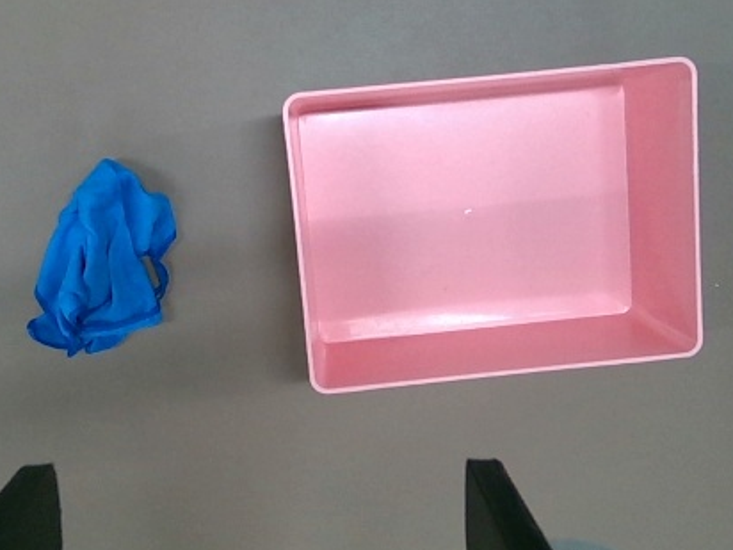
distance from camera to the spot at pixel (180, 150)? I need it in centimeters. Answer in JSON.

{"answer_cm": 59.8}

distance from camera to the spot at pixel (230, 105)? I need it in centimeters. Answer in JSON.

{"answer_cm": 59.4}

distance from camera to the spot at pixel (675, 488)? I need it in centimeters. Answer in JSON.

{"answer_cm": 71.1}

